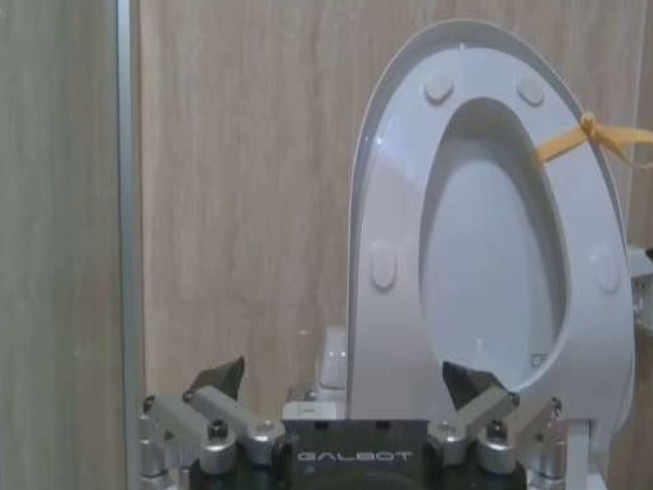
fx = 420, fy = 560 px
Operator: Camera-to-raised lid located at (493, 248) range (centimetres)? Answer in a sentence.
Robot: The camera is 59.0 cm from the raised lid located at (493, 248).
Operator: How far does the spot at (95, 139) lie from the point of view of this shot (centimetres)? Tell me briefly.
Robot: 76.4 cm from the camera.
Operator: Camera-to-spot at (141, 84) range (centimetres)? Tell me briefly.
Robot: Roughly 82.0 cm.
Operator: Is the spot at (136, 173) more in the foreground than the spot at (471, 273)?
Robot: No.
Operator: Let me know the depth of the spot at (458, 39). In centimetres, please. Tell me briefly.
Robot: Maybe 56.9 cm.
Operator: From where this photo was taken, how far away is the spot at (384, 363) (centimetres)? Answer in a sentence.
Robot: Its depth is about 51.9 cm.
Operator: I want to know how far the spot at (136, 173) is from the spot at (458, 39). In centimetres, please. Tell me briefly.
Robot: Looks like 61.4 cm.
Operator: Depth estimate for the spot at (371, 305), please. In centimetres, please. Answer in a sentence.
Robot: That's 51.3 cm.
